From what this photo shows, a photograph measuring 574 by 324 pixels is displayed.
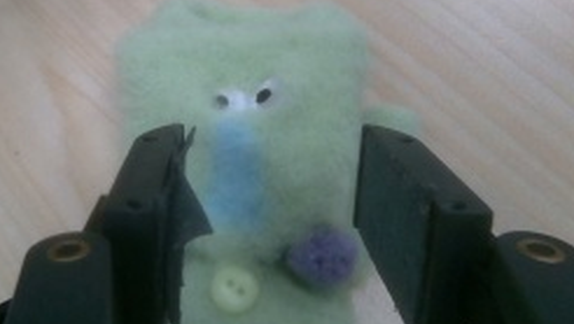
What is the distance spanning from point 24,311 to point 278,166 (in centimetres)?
8.2

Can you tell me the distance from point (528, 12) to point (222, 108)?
0.364 feet

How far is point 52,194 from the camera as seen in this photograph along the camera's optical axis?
139 millimetres

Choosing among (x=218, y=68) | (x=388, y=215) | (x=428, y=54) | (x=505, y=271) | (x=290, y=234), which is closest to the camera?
(x=505, y=271)

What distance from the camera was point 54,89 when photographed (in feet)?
0.491

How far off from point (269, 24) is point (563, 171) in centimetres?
9.7

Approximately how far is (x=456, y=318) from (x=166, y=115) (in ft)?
0.305

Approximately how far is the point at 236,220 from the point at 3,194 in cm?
7.0

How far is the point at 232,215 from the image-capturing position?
0.410 ft

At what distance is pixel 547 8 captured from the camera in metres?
0.178

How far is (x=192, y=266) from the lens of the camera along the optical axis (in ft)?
0.397

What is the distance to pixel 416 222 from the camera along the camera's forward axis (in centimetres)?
7.9

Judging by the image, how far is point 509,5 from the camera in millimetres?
177

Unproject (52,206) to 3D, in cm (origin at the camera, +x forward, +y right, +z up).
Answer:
(13.8, -6.7, -1.3)

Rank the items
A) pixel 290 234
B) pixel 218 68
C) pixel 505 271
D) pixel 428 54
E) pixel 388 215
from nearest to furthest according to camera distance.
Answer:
1. pixel 505 271
2. pixel 388 215
3. pixel 290 234
4. pixel 218 68
5. pixel 428 54

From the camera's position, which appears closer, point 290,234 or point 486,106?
point 290,234

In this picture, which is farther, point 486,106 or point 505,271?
point 486,106

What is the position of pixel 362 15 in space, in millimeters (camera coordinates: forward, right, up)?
(170, 25, 49)

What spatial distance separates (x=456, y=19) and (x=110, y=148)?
0.119 metres

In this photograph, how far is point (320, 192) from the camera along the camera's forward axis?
0.119 metres

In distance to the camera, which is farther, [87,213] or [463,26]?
[463,26]

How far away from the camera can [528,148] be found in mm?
160

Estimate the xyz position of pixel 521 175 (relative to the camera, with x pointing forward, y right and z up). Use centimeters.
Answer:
(15.7, 6.7, -0.4)
